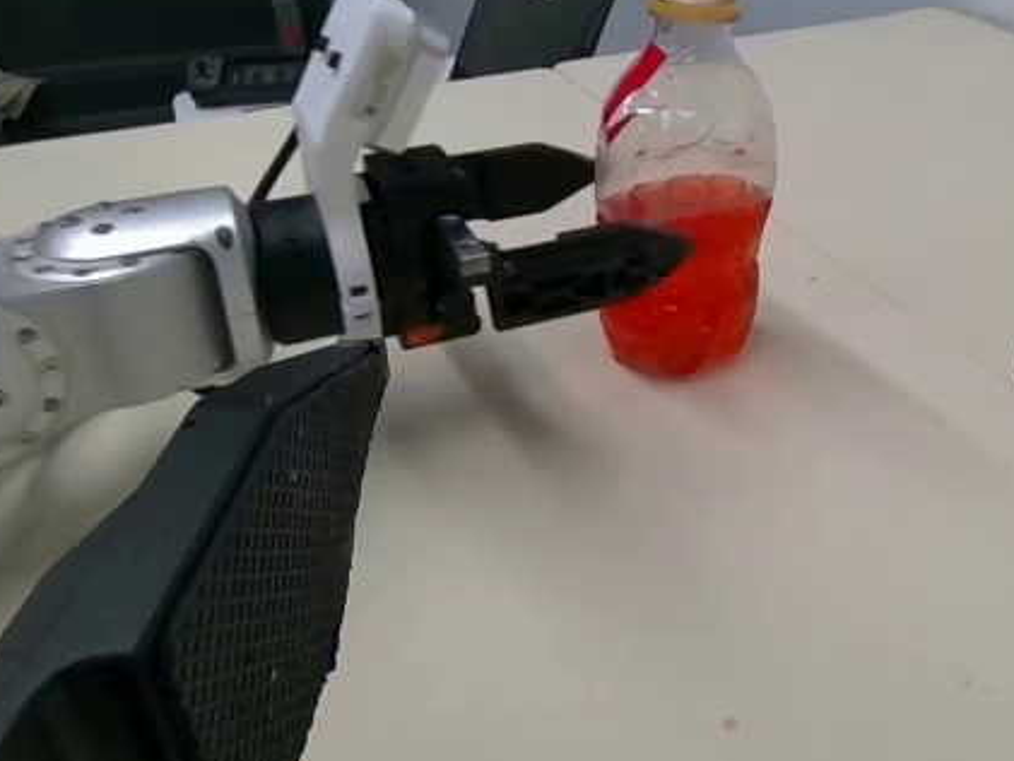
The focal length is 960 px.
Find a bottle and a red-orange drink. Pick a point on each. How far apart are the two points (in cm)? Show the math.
Bottle: at (685, 133), depth ≈ 32.2 cm
Red-orange drink: at (685, 326), depth ≈ 35.5 cm
Gap in the image plane ≈ 6.6 cm
Depth gap = 35.5 - 32.2 = 3.3 cm
Total distance = sqrt(gap in the image plane^2 + depth gap^2) = sqrt(6.6^2 + 3.3^2) = 7.4 cm
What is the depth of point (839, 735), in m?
0.241
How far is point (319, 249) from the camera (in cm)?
29.3
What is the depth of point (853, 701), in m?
0.249
